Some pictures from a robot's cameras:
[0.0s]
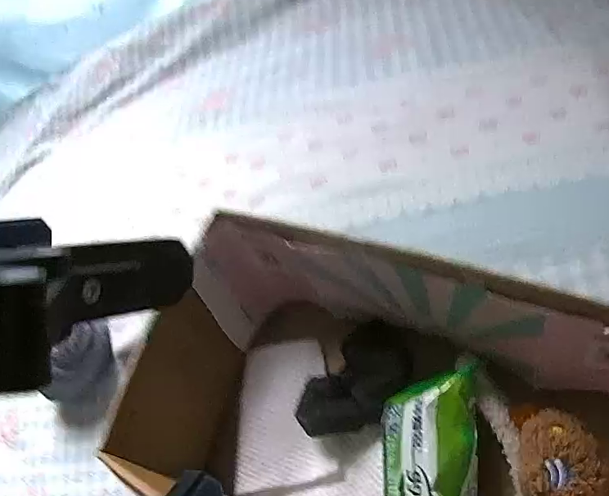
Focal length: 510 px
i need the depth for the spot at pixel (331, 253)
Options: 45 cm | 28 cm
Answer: 28 cm
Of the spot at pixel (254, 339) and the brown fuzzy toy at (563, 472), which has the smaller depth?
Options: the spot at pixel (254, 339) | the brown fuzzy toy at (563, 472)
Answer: the brown fuzzy toy at (563, 472)
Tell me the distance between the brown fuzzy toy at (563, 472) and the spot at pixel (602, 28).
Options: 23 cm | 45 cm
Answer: 45 cm
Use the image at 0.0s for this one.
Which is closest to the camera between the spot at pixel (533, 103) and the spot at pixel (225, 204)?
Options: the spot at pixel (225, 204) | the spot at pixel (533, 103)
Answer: the spot at pixel (533, 103)
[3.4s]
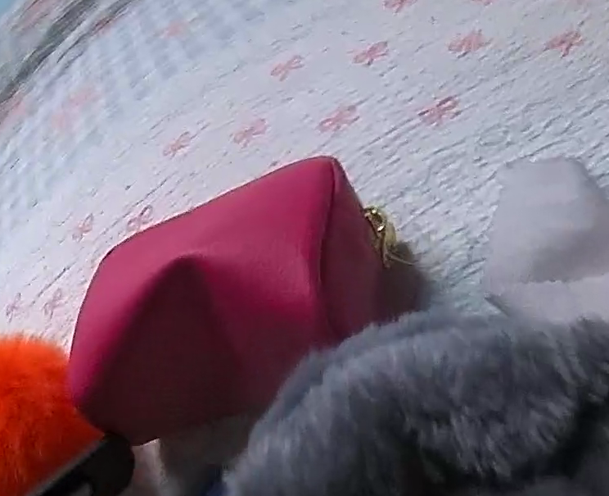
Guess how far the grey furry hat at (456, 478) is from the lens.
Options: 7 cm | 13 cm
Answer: 7 cm
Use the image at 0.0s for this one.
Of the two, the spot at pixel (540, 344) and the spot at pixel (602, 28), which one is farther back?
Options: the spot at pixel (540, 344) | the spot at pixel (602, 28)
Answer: the spot at pixel (602, 28)
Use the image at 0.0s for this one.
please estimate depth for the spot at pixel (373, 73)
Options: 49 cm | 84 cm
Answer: 49 cm
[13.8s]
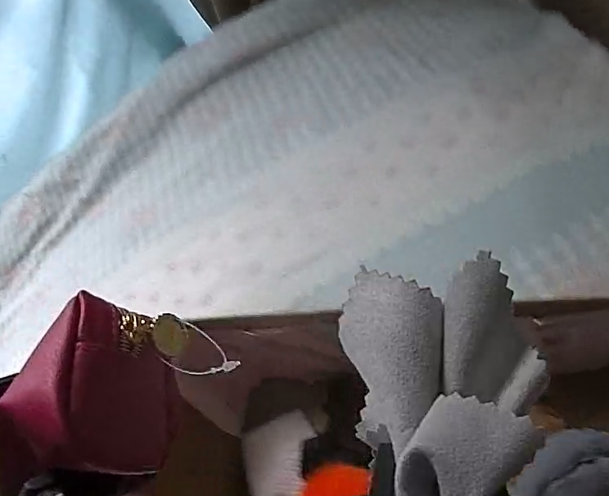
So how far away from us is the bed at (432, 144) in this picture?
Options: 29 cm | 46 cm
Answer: 46 cm
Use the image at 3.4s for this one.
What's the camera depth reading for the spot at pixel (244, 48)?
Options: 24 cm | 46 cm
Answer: 24 cm
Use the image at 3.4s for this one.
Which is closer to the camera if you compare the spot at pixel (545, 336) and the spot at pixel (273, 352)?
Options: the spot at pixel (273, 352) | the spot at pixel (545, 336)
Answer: the spot at pixel (545, 336)
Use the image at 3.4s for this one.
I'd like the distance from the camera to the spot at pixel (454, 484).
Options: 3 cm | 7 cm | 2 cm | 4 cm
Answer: 7 cm
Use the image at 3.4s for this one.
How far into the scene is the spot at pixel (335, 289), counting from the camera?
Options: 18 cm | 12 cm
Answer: 12 cm
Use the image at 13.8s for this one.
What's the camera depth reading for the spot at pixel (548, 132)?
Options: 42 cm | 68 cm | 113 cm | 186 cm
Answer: 42 cm
